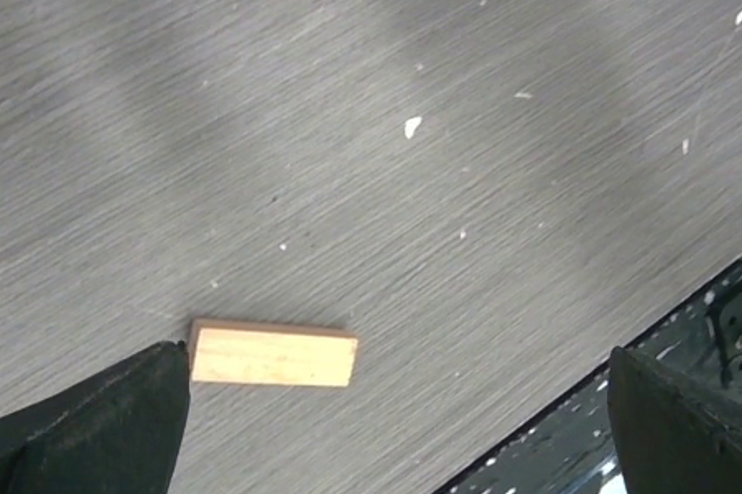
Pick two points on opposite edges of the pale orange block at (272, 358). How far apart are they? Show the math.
Real size ≈ 2.8 cm
Edge pixels: (271, 384), (274, 323)
Size in pixels = √((274 - 271)² + (384 - 323)²) = 61 px
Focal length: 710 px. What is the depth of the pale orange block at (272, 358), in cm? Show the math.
Distance = focal length × real size / size in pixels = 710 × 2.8 / 61 = 32.6 cm
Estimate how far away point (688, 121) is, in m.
0.419
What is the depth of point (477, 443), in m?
0.408
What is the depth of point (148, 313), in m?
0.302
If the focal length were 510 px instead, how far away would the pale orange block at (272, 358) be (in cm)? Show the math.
Distance = focal length × real size / size in pixels = 510 × 2.8 / 61 = 23.4 cm
